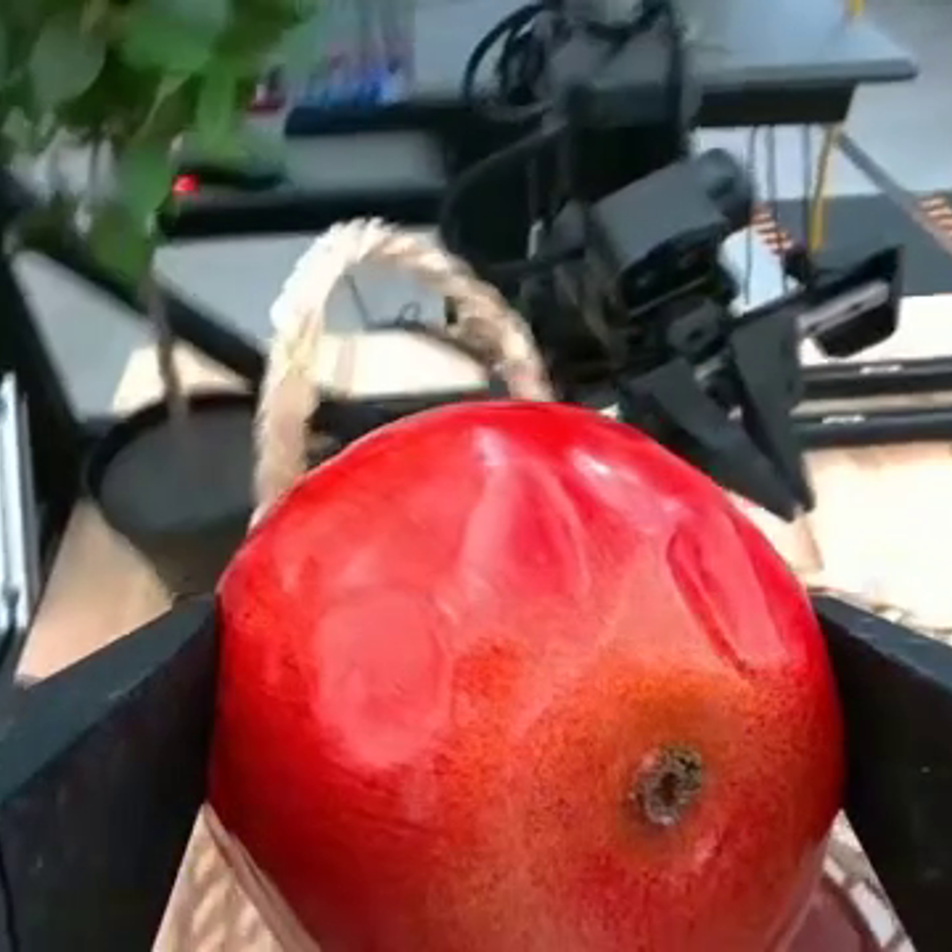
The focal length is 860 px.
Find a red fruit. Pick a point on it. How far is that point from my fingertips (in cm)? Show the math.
Where the fingertips would meet: at (525, 625), depth ≈ 10.9 cm
Red fruit: at (524, 691), depth ≈ 7.9 cm
Forward = object depth - fingertip depth = 7.9 - 10.9 = -3.0 cm
Right of the fingertips ≈ -0.3 cm
Down from the fingertips ≈ 0.1 cm
Straight-line distance = √(forward² + right² + down²) = √((-3.0)² + (-0.3)² + 0.1²) = 3.0 cm
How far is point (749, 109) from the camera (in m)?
0.791
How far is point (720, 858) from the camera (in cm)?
8.3
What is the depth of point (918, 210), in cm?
264.3
